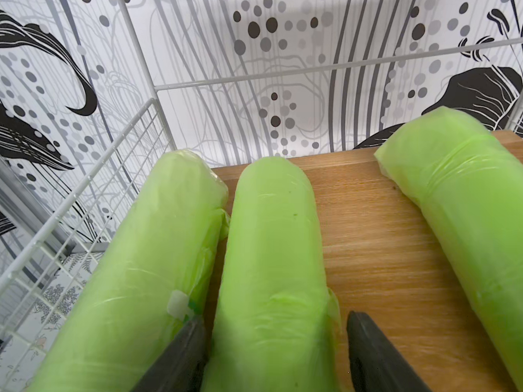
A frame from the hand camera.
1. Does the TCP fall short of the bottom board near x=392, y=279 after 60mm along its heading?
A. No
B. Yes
A. No
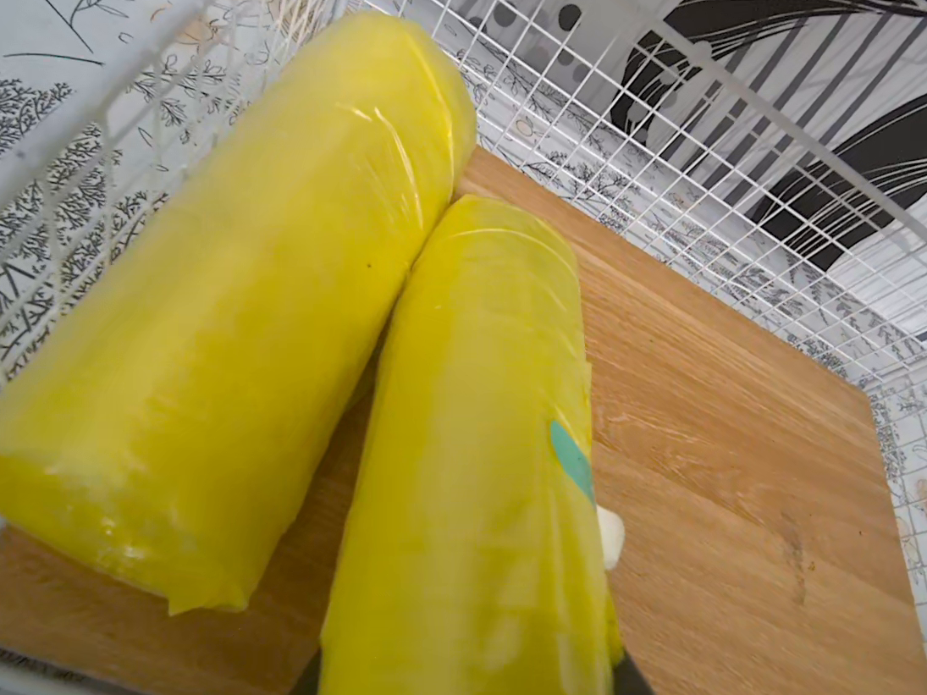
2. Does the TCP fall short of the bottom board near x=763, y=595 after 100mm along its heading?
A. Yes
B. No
B. No
